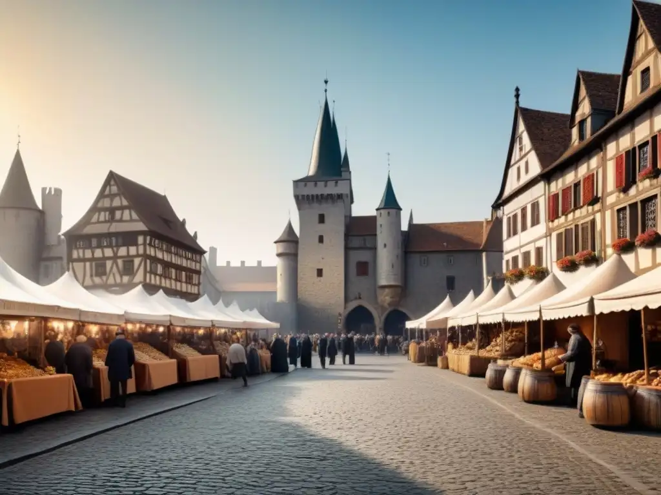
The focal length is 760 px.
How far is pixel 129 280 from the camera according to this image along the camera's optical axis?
45.7 meters

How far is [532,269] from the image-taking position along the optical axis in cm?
2889

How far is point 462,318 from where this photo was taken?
2583 cm

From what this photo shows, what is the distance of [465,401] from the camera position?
16.1m

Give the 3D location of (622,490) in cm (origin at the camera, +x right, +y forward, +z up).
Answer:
(266, 693, -221)

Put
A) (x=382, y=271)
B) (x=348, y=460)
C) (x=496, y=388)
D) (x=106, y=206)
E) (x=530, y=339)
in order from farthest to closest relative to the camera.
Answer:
(x=382, y=271) → (x=106, y=206) → (x=530, y=339) → (x=496, y=388) → (x=348, y=460)

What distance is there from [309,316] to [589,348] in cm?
5202

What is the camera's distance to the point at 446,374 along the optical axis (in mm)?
26375

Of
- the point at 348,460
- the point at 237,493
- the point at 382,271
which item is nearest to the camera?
the point at 237,493

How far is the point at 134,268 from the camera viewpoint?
150 feet

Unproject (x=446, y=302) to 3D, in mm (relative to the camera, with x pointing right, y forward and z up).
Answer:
(5456, 35812, -2599)

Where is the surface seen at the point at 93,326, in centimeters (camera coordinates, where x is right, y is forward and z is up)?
(-642, 2059, -214)

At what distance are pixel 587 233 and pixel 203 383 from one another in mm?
13404

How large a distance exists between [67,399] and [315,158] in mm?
59858

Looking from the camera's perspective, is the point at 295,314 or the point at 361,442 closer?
the point at 361,442

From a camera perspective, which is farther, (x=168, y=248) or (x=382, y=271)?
(x=382, y=271)

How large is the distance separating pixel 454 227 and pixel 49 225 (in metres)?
36.7

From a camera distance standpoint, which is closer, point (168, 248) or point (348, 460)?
point (348, 460)

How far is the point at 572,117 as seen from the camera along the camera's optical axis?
92.1ft

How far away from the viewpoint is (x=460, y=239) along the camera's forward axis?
6781 cm

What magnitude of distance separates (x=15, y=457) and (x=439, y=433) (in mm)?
5657

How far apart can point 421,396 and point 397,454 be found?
27.9ft

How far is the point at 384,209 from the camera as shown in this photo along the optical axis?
2596 inches
